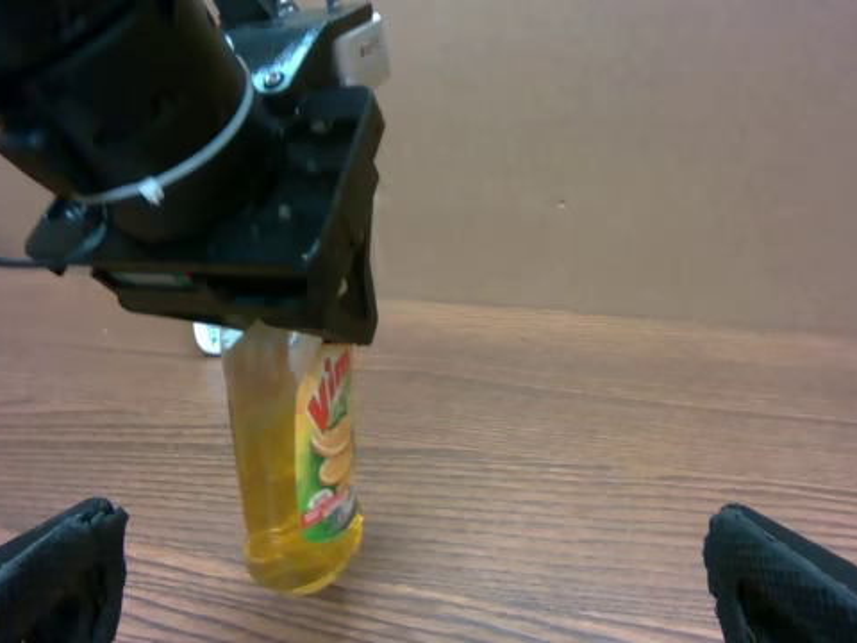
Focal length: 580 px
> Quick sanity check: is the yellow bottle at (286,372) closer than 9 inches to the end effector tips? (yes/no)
Yes.
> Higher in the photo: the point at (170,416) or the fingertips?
The point at (170,416).
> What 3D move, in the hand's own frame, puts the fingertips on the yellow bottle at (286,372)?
Left: 2.1 inches, down: 1.4 inches, forward: 4.5 inches.
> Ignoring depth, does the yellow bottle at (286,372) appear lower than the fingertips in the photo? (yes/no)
No.
